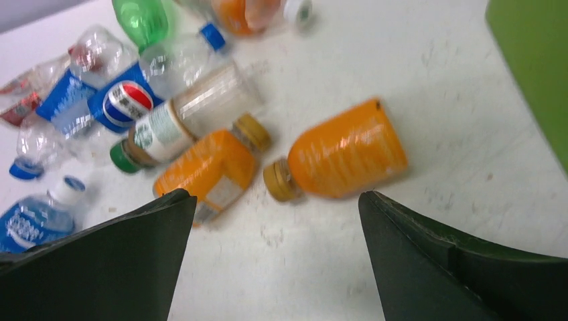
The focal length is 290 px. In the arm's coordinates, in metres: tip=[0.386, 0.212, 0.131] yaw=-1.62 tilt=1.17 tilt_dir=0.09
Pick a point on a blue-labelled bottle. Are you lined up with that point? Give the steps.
Blue-labelled bottle: pixel (36, 222)
Spot straight below the gripper: (324, 216)
Error right in the image ≈ -0.310 m
Error up in the image ≈ -0.001 m
Image right, in the arm's axes = (cos(yaw), sin(yaw)) = (cos(-1.62), sin(-1.62)) = (-0.049, -0.999)
Image up, in the arm's axes = (-sin(yaw), cos(yaw)) = (0.999, -0.049)
Move = error right × image right + error up × image up = -0.310 × (-0.049, -0.999) + (-0.001) × (0.999, -0.049) = (0.014, 0.310) m
Goal = tip + move = (0.386, 0.212) + (0.014, 0.310) = (0.400, 0.522) m
Distance to move = √(0.014² + 0.310²) = 0.310 m
Lined up (within 0.02 m)? 0.310 ≥ 0.02, so no
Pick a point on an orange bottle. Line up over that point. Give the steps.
Orange bottle: pixel (345, 155)
Spot straight below the gripper: (324, 216)
Error right in the image ≈ 0.029 m
Error up in the image ≈ 0.040 m
Image right, in the arm's axes = (cos(yaw), sin(yaw)) = (cos(-1.62), sin(-1.62)) = (-0.049, -0.999)
Image up, in the arm's axes = (-sin(yaw), cos(yaw)) = (0.999, -0.049)
Move = error right × image right + error up × image up = 0.029 × (-0.049, -0.999) + 0.040 × (0.999, -0.049) = (0.039, -0.031) m
Goal = tip + move = (0.386, 0.212) + (0.039, -0.031) = (0.425, 0.181) m
Distance to move = √(0.039² + (-0.031)²) = 0.050 m
Lined up to begin with (within 0.02 m)? 0.050 ≥ 0.02, so no
